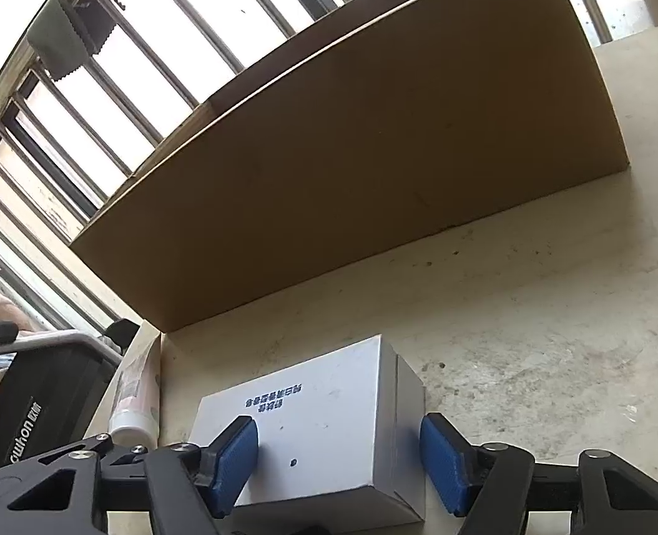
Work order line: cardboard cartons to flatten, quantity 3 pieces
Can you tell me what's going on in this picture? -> A black gripper with blue pads is positioned around a small white box on a pale, worn surface, with a brown cardboard piece, a tube and a black container nearby and metal bars behind.
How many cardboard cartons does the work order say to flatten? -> The work order says to flatten 3 pieces.
If I'm looking through this camera, how far away is pixel 263,237 (mm)? Return JSON. -> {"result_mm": 275}
Depth reading at pixel 111,259 (mm)? Return JSON. -> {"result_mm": 319}
So how far away from us is pixel 599,100 in this picture (mm)? Return JSON. -> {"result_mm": 171}
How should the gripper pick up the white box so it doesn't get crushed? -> Gently, by its opposite sides.
How far does the pale tabletop at 623,339 lie from the point of view of this shot (mm)? Return JSON. -> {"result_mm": 134}
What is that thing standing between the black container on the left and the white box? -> It's a pale tube with a white cap, standing cap-down.
